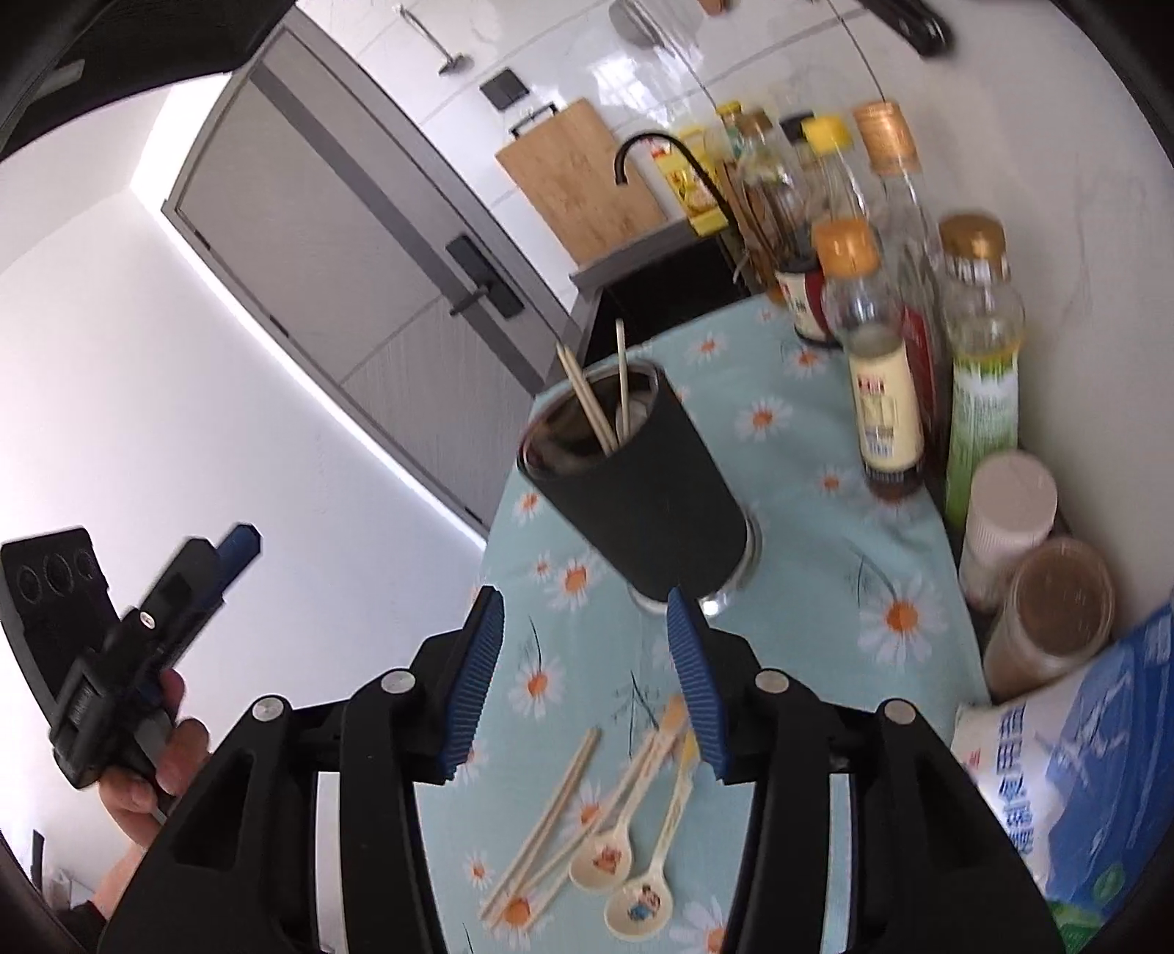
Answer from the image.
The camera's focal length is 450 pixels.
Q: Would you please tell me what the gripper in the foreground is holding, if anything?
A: Nothing, its jaws are empty
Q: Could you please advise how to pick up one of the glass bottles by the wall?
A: Grip its body firmly, keeping it upright
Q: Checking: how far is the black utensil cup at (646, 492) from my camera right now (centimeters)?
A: 25.2 cm.
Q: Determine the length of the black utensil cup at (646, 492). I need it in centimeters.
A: 19.2 cm.
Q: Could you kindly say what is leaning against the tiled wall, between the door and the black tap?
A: A wooden cutting board
